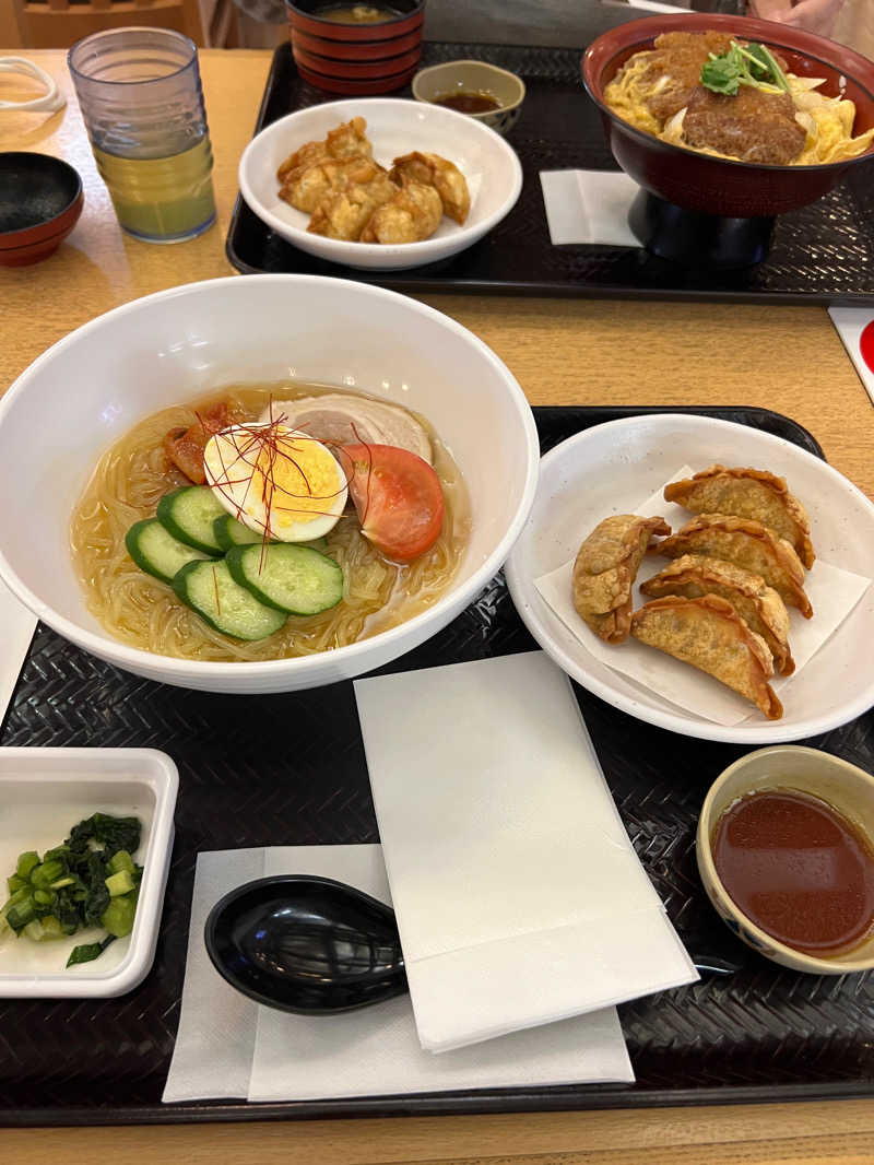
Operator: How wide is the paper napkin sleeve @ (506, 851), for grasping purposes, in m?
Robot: Around 0.08m across.
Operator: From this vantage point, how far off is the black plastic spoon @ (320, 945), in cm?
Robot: Roughly 37cm.
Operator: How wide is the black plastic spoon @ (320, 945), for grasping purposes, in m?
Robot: It measures about 0.04m.
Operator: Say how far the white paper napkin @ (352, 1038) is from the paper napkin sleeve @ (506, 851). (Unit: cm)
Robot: I'd say 8cm.
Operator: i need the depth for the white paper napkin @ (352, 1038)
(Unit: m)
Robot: I'd say 0.36m.
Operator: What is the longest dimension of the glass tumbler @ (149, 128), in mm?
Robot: It's 118mm long.
